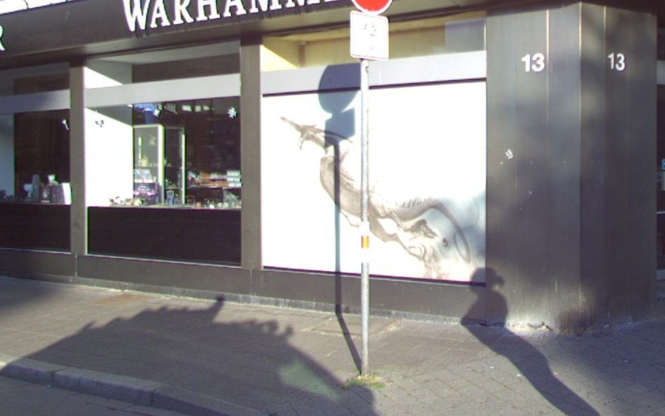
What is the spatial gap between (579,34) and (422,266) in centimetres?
261

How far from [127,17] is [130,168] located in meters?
2.67

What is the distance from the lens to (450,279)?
274 inches

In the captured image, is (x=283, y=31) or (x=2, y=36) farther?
(x=2, y=36)

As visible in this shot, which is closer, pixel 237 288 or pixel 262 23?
pixel 262 23

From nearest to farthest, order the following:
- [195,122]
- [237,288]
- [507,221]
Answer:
[507,221] → [237,288] → [195,122]

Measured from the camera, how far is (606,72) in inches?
242

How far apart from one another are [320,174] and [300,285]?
1.21m

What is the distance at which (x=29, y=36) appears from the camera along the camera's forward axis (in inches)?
383

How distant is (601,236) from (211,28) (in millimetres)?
4685

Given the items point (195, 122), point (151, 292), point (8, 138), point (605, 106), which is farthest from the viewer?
point (195, 122)

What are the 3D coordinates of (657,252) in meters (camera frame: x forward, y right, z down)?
(6.48, 3.05, 0.41)

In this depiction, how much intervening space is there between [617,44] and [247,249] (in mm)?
4493

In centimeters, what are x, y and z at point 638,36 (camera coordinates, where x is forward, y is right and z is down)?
(630, 281, -153)

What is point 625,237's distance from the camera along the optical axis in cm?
641

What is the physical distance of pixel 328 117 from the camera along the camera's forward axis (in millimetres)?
7711

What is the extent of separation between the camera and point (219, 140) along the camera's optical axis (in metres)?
16.4

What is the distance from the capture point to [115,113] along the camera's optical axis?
1041cm

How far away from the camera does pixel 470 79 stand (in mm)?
6713

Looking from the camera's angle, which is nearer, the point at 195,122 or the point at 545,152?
the point at 545,152

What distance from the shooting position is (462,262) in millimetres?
6859

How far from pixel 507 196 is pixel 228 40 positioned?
389 centimetres

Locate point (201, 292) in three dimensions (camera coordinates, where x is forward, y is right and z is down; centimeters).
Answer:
(882, -155, 99)
